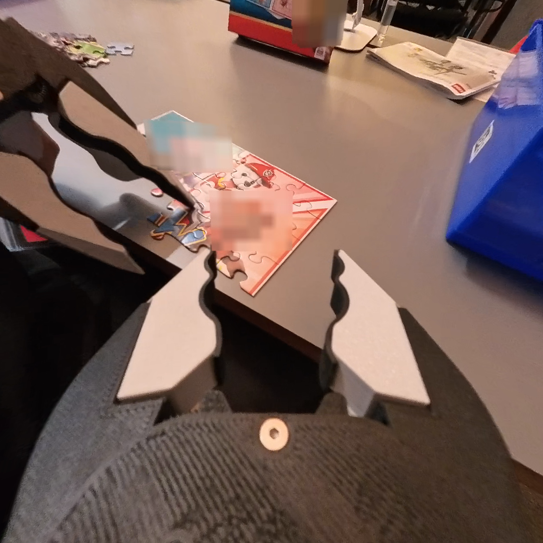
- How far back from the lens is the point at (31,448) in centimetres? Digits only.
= 15.2
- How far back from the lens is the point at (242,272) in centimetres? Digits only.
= 18.7
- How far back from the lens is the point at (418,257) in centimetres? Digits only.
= 20.6
